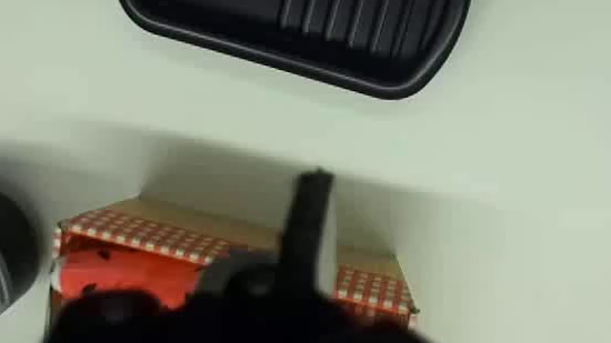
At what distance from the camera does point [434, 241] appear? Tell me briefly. About 0.649 m.
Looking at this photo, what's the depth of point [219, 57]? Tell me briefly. Estimated at 0.625 m.
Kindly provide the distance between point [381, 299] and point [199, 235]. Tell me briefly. Just about 0.144 m.
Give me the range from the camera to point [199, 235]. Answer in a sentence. It's 0.617 m away.
